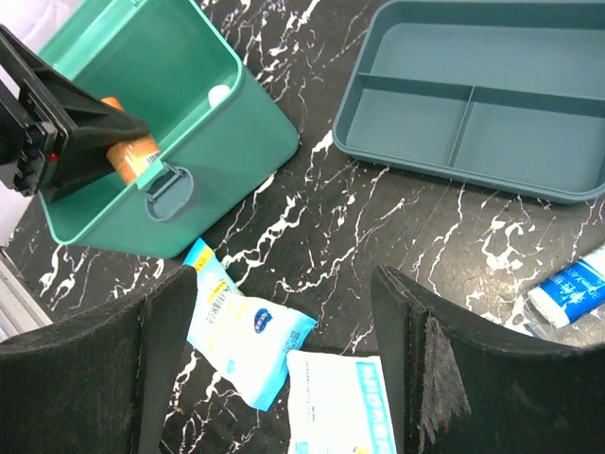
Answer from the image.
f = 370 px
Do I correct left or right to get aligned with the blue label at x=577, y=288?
right
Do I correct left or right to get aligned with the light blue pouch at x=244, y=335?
left
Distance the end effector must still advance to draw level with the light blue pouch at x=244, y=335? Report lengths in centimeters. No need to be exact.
6 cm
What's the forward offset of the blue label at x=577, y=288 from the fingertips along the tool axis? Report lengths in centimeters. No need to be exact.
4 cm
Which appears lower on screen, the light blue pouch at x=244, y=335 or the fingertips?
the light blue pouch at x=244, y=335
